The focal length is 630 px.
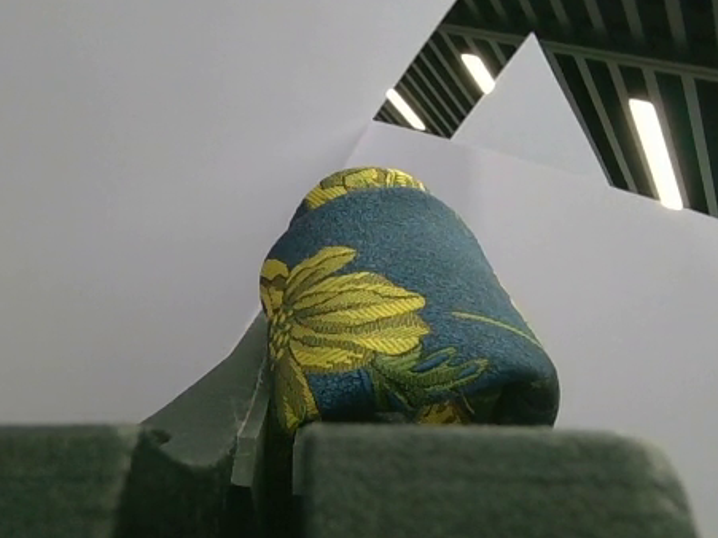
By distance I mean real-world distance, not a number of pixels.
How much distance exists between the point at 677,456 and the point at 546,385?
494mm

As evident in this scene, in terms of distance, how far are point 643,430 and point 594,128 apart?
2.992 metres

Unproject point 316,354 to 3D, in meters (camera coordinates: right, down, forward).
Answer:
(-0.006, 0.011, 0.085)

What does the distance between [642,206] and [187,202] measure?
0.491 m

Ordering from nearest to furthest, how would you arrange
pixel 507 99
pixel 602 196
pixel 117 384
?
1. pixel 602 196
2. pixel 117 384
3. pixel 507 99

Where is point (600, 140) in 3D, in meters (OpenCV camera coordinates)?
(1.267, -0.674, 3.303)

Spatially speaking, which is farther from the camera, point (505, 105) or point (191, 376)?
point (505, 105)

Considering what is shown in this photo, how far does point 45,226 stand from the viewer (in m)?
0.624

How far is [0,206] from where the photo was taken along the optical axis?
0.585 meters

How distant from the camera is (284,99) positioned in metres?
0.760

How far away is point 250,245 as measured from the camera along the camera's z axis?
831mm

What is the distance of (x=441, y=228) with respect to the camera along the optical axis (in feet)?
0.337

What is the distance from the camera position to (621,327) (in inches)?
22.73

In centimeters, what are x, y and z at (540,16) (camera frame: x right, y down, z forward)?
(77.6, -108.1, 265.5)

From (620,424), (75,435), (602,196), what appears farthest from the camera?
(602,196)

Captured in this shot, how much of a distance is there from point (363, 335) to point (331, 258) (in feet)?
0.049

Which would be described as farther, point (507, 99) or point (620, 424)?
point (507, 99)

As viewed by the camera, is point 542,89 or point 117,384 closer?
point 117,384

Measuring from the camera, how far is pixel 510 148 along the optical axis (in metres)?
1.083

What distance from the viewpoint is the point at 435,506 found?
1.28 inches

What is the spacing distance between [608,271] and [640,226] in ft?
0.170

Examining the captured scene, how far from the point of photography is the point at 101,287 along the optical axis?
70.2 centimetres

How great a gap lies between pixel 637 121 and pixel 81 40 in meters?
2.855
